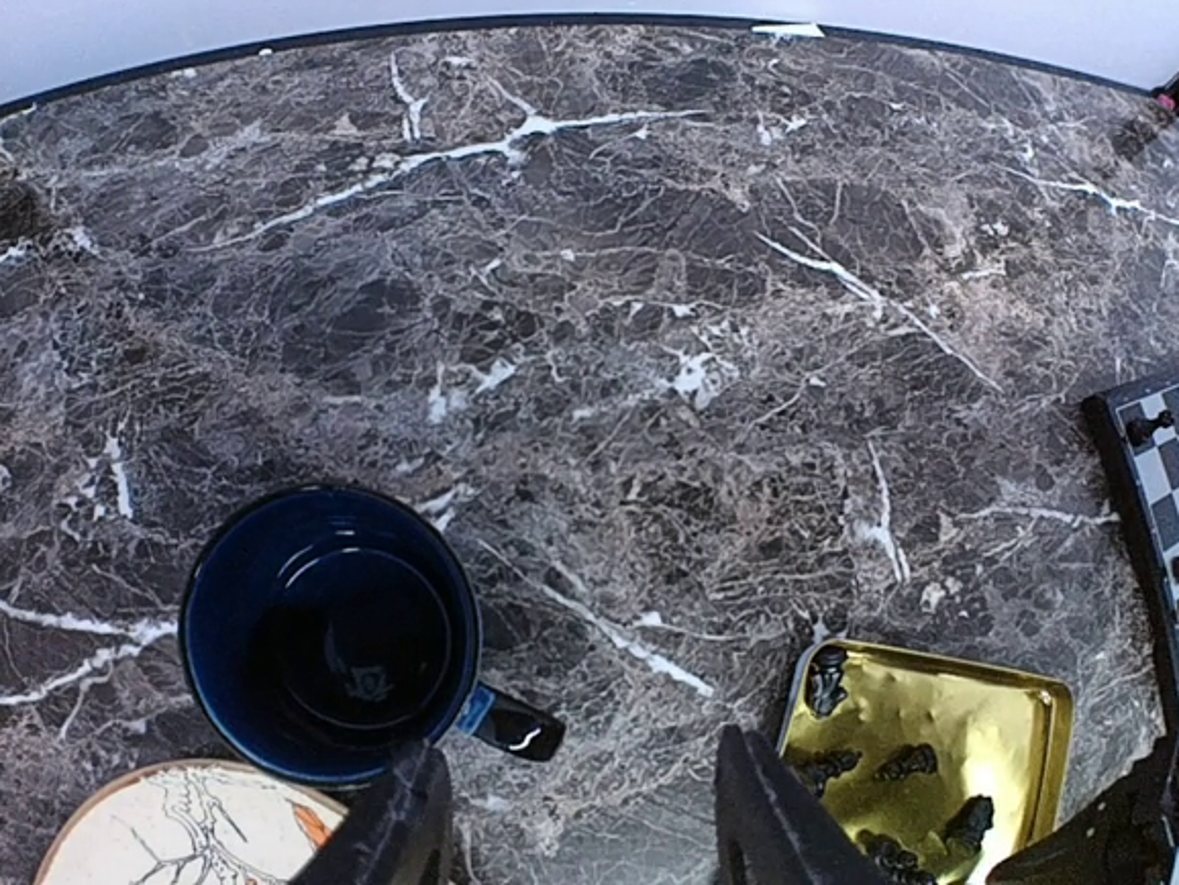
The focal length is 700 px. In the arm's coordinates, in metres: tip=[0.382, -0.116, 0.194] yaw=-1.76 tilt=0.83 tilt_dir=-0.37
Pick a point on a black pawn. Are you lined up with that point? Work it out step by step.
Black pawn: at (1141, 431)
Going straight down, the gripper lands at: (514, 721)
Error right in the picture ≈ 0.390 m
Error up in the picture ≈ 0.120 m
Picture right, in the arm's axes = (cos(yaw), sin(yaw)) = (cos(-1.76), sin(-1.76)) = (-0.188, -0.982)
Picture up, in the arm's axes = (-sin(yaw), cos(yaw)) = (0.982, -0.188)
Move = error right * picture right + error up * picture up = 0.390 * (-0.188, -0.982) + 0.120 * (0.982, -0.188) = (0.045, -0.406) m
New position = tip + move = (0.382, -0.116) + (0.045, -0.406) = (0.427, -0.522) m
Length of the move = sqrt(0.045^2 + (-0.406)^2) = 0.408 m
Lined up (within 0.02 m)? 0.408 >= 0.02, so no
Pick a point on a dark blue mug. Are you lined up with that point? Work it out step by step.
Dark blue mug: at (329, 635)
Going straight down, the gripper lands at: (514, 721)
Error right in the picture ≈ -0.066 m
Error up in the picture ≈ 0.026 m
Picture right, in the arm's axes = (cos(yaw), sin(yaw)) = (cos(-1.76), sin(-1.76)) = (-0.188, -0.982)
Picture up, in the arm's axes = (-sin(yaw), cos(yaw)) = (0.982, -0.188)
Move = error right * picture right + error up * picture up = -0.066 * (-0.188, -0.982) + 0.026 * (0.982, -0.188) = (0.038, 0.060) m
New position = tip + move = (0.382, -0.116) + (0.038, 0.060) = (0.420, -0.056) m
Length of the move = sqrt(0.038^2 + 0.060^2) = 0.071 m
Lined up (within 0.02 m)? 0.071 >= 0.02, so no
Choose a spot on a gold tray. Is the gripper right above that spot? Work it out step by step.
Gold tray: at (996, 722)
Going straight down, the gripper lands at: (514, 721)
Error right in the picture ≈ 0.245 m
Error up in the picture ≈ -0.032 m
Picture right, in the arm's axes = (cos(yaw), sin(yaw)) = (cos(-1.76), sin(-1.76)) = (-0.188, -0.982)
Picture up, in the arm's axes = (-sin(yaw), cos(yaw)) = (0.982, -0.188)
Move = error right * picture right + error up * picture up = 0.245 * (-0.188, -0.982) + (-0.032) * (0.982, -0.188) = (-0.077, -0.235) m
New position = tip + move = (0.382, -0.116) + (-0.077, -0.235) = (0.305, -0.351) m
Length of the move = sqrt((-0.077)^2 + (-0.235)^2) = 0.247 m
Lined up (within 0.02 m)? 0.247 >= 0.02, so no
